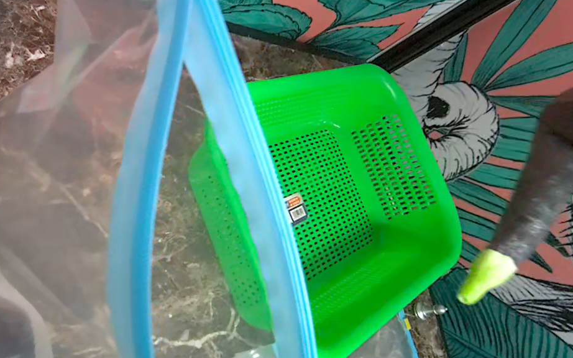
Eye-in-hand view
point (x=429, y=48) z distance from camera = 34 inches.
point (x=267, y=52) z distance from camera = 26 inches.
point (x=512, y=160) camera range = 30 inches.
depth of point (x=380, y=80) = 25 inches.
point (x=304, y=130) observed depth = 25 inches.
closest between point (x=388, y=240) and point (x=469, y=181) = Point (x=388, y=240).
